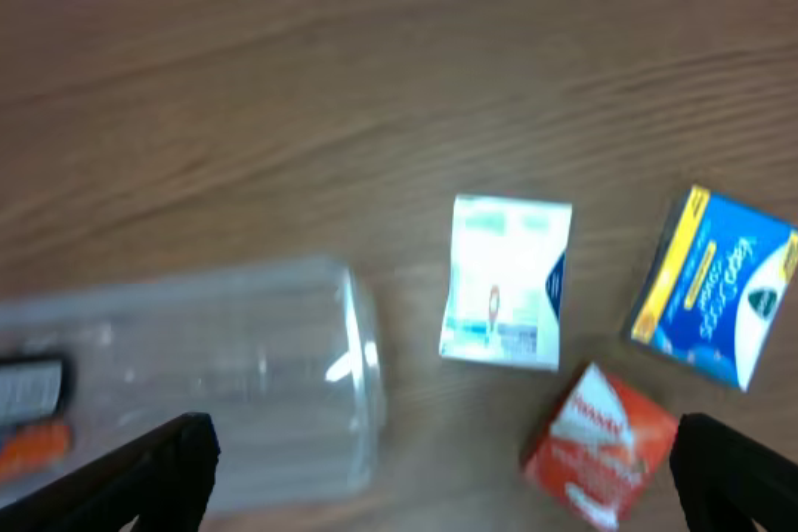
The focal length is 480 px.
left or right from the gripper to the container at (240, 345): left
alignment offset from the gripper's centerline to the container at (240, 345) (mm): 156 to the left, then 142 down
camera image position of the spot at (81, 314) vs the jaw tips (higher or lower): higher
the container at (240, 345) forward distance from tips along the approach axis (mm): 242
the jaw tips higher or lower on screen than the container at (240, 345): lower
